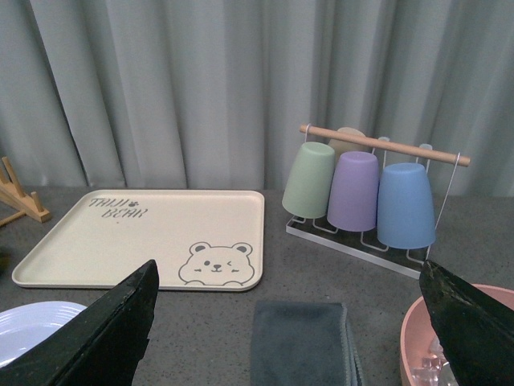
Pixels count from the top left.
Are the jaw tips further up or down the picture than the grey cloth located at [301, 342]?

up

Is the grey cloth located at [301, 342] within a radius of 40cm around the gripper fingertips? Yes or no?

yes

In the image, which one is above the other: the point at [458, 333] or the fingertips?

the fingertips

